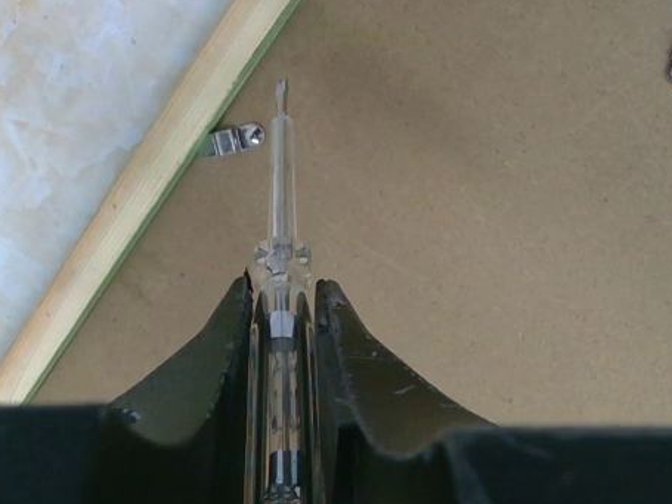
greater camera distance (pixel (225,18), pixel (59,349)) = pixel (59,349)
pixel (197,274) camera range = 8.7 inches
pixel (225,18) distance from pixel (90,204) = 3.5 inches
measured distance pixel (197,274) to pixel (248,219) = 1.1 inches
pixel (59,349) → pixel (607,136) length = 7.9 inches
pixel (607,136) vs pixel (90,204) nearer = pixel (607,136)
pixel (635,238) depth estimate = 7.8 inches
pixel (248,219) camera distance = 8.3 inches
